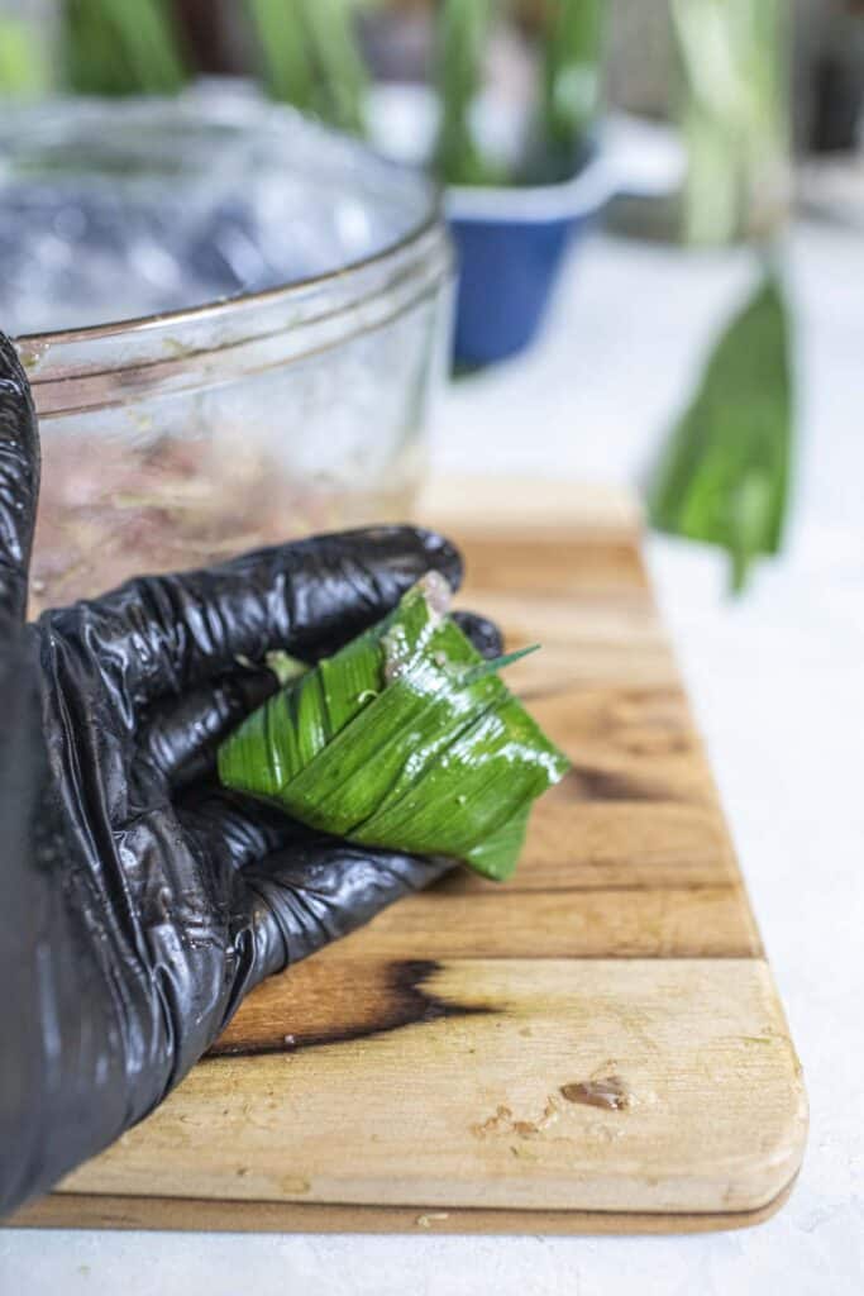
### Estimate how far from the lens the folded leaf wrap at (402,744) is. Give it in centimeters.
approximately 43.9cm

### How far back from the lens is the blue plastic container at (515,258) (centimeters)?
approximately 74.8cm

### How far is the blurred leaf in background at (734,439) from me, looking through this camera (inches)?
approximately 28.3in

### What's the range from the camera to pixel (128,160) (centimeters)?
approximately 62.6cm

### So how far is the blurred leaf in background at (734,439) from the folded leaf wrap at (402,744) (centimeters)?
approximately 31.9cm

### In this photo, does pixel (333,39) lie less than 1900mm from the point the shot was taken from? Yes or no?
yes

